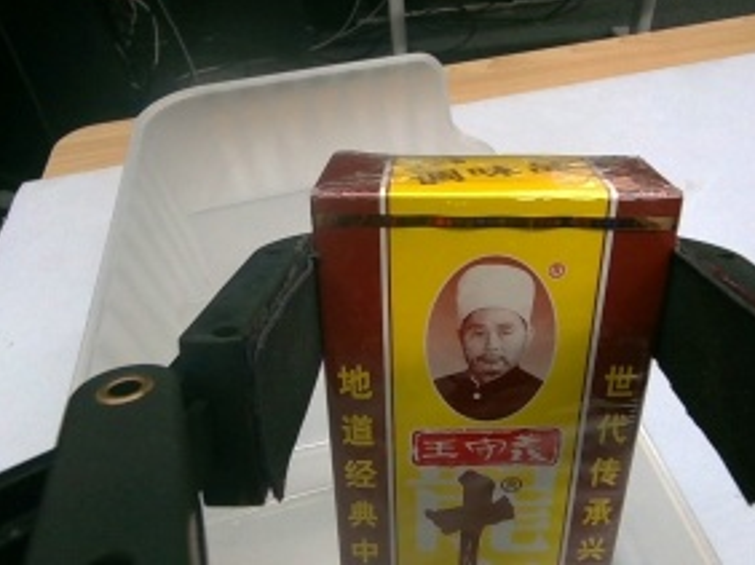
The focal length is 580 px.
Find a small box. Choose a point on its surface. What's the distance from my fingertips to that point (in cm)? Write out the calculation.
Where the fingertips would meet: pixel (483, 282), depth ≈ 11.4 cm
Small box: pixel (493, 255), depth ≈ 8.9 cm
Ahead = object depth − fingertip depth = 8.9 − 11.4 = -2.5 cm
Right of the fingertips ≈ 0.0 cm
Down from the fingertips ≈ -0.6 cm
Straight-line distance = √(ahead² + right² + down²) = √((-2.5)² + 0.0² + (-0.6)²) = 2.6 cm
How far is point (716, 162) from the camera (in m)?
0.33
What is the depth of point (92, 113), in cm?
124.2
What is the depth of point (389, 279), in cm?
9.1
